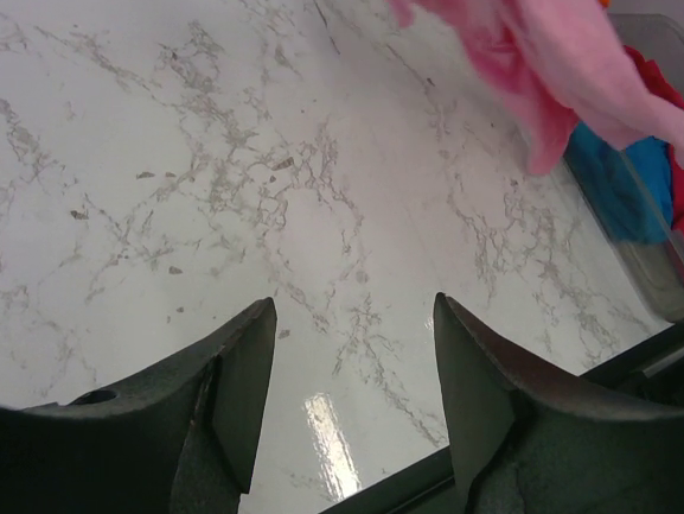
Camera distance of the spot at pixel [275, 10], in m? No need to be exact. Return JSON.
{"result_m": 0.53}
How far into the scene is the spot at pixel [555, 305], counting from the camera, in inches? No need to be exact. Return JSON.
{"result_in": 20}
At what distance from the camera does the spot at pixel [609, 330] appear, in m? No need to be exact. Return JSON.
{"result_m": 0.52}
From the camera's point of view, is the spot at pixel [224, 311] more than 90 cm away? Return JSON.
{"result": false}
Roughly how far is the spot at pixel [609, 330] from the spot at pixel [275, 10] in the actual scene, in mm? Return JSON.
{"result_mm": 531}
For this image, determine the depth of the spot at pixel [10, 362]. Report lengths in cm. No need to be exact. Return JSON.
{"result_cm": 33}
